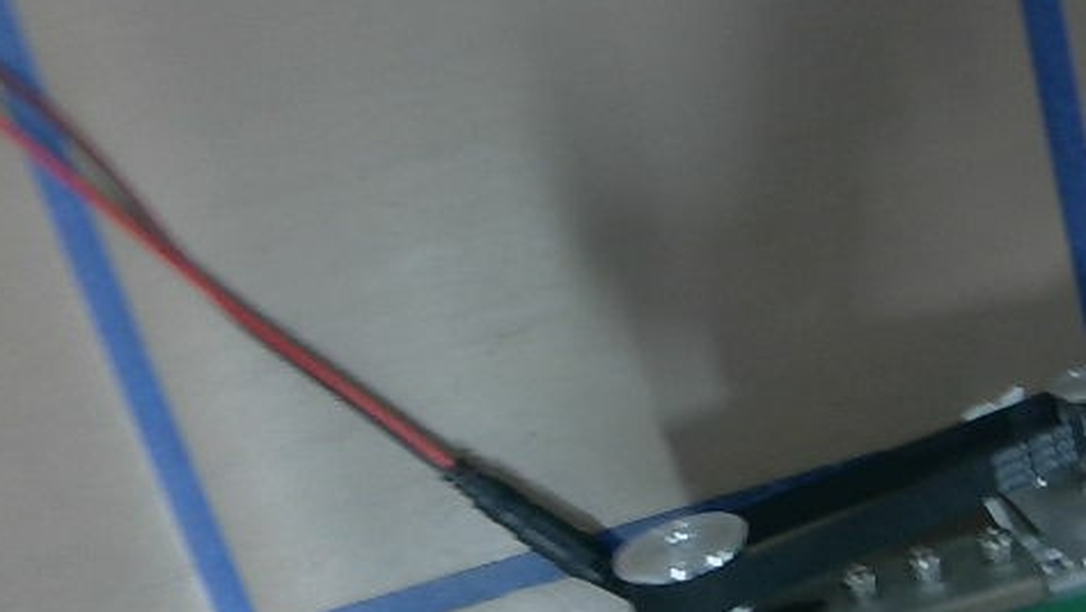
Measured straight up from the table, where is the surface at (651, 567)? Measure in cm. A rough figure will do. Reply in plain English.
It's 7cm up.
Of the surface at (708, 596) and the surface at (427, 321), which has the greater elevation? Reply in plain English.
It's the surface at (708, 596).
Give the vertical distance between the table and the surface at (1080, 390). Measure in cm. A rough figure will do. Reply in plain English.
It's 4cm up.
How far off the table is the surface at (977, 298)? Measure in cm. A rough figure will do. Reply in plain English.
Its height is 0cm.
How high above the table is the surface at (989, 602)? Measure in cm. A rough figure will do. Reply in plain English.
It's 7cm up.
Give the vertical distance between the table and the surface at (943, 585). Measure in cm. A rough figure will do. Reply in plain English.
It's 7cm up.
